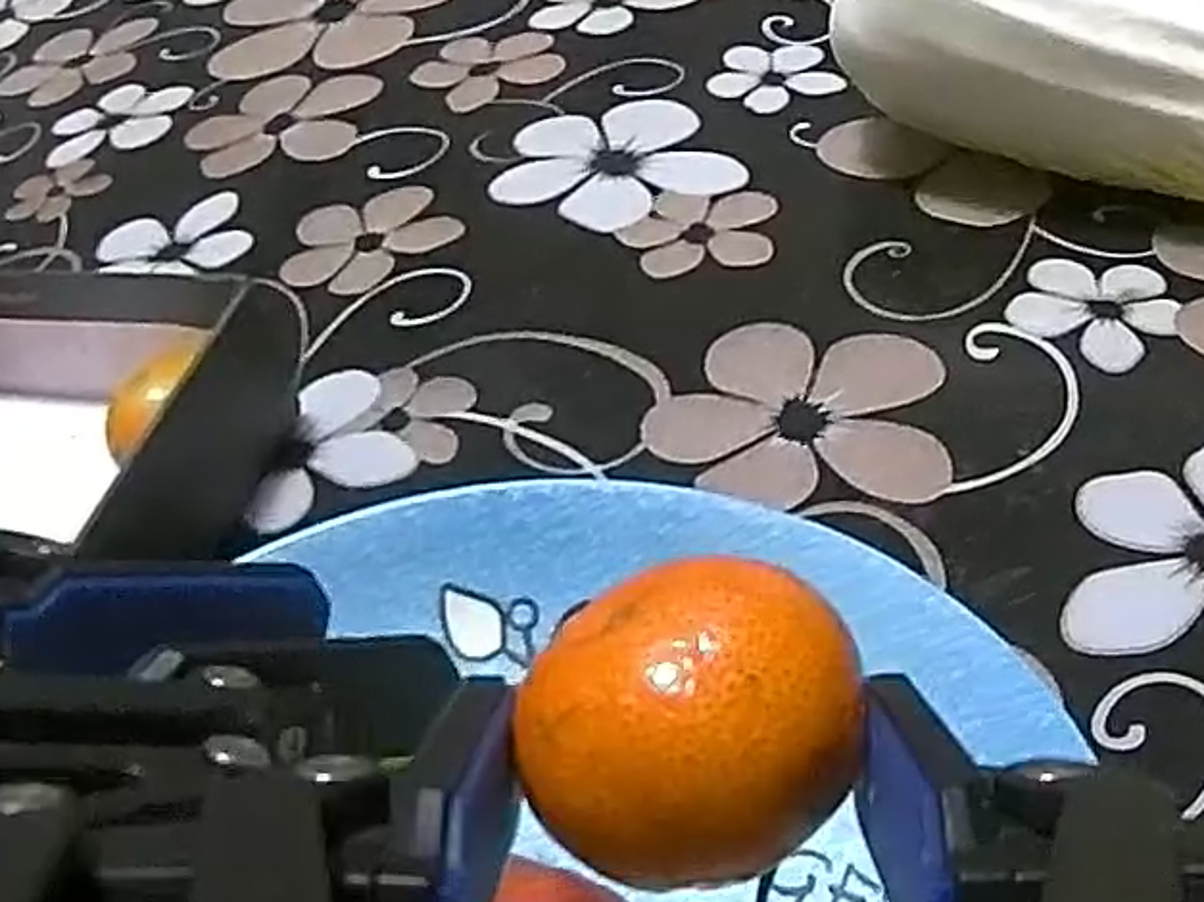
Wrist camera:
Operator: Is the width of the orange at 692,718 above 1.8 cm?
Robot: yes
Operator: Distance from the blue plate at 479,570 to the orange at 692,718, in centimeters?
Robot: 16.0
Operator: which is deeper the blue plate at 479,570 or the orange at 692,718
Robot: blue plate
